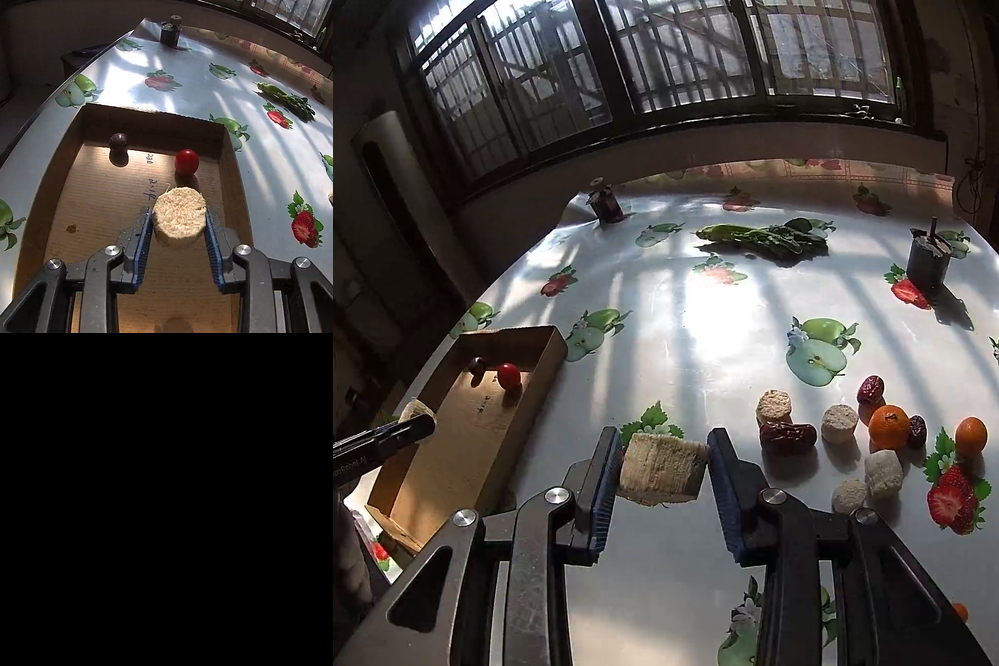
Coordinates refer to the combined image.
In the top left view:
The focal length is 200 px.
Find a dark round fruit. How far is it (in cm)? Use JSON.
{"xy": [118, 141], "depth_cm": 23.3}
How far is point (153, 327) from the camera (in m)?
0.131
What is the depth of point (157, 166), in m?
0.244
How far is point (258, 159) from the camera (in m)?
0.296
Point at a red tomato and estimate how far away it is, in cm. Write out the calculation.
Location: (186, 161)
Endpoints: (186, 149), (186, 175)
Apparent size = 175 - 149 = 26 px
Physical size ~ 3.1 cm
Distance from the camera = focal length * physical size / apparent size = 200 * 3.1 / 26 = 23.8 cm
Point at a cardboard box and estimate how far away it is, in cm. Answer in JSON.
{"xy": [229, 165], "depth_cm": 24.5}
